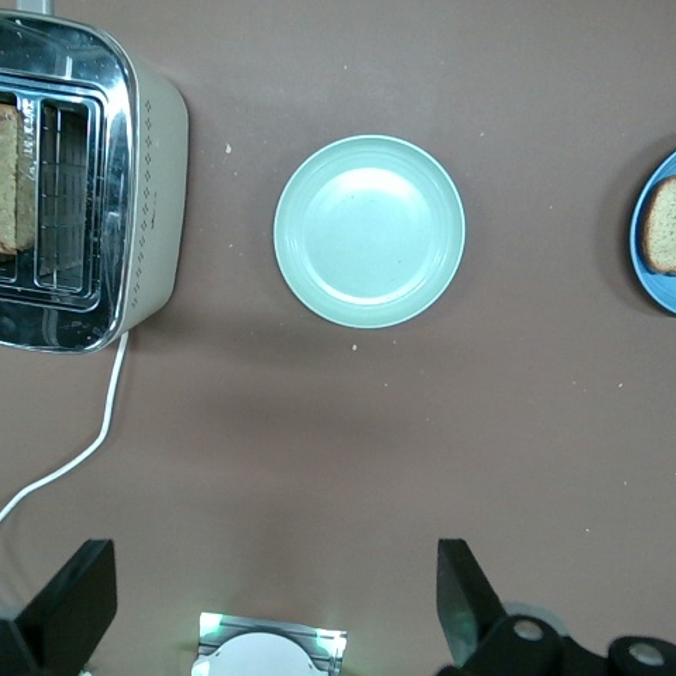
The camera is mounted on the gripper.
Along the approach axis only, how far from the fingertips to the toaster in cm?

About 25.0 cm.

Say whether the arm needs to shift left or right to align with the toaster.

Left.

